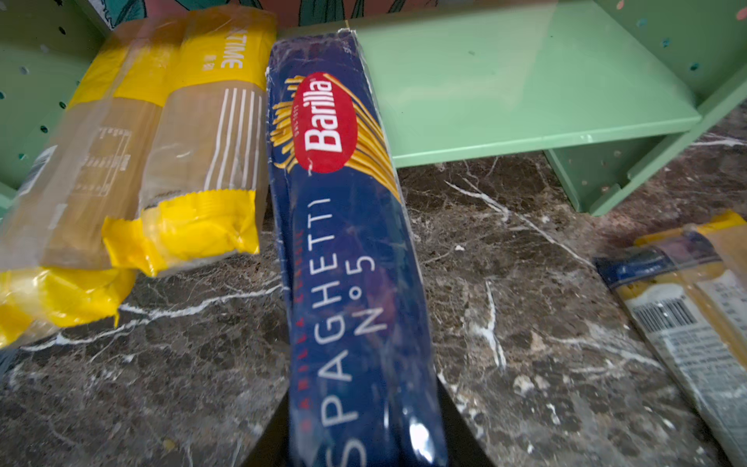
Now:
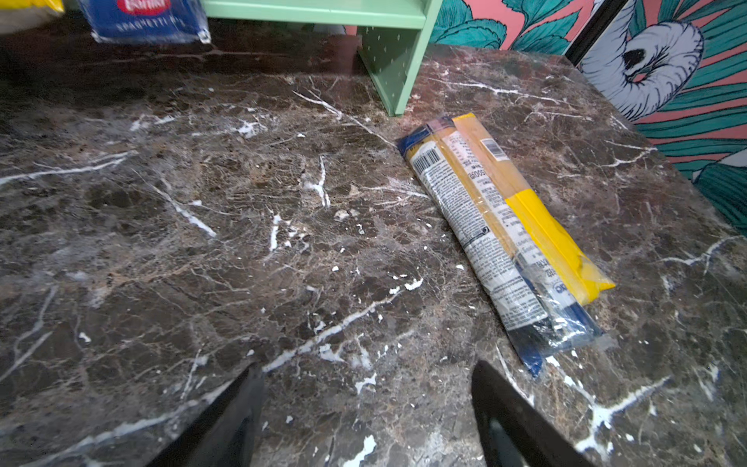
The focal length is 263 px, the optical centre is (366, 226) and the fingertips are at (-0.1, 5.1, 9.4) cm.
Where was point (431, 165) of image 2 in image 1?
[676, 327]
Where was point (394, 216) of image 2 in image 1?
[604, 396]
